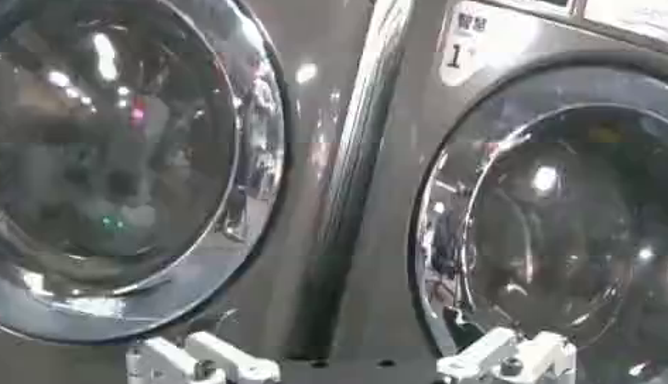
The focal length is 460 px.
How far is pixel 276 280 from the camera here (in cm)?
71.7

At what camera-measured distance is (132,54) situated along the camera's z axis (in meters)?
0.69

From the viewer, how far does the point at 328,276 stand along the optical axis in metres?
0.71

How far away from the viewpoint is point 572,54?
0.73m

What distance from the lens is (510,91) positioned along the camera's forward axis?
722mm

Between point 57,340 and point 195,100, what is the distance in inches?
15.30

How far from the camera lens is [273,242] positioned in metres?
0.71

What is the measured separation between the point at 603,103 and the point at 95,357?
873 mm

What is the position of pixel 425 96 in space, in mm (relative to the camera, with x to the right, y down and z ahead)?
(141, -146, 719)

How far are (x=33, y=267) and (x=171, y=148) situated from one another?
10.53 inches

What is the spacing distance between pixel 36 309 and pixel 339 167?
48.0 cm

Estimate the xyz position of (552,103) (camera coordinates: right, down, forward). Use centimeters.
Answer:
(34.1, -13.7, 72.9)

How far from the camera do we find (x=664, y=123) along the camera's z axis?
2.428ft

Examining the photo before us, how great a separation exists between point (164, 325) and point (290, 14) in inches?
19.64

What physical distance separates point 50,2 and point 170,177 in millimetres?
299

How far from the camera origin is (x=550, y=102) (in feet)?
2.39

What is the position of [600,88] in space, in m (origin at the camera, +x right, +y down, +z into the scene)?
(0.417, -0.162, 0.732)

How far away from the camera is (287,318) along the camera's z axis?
719 mm
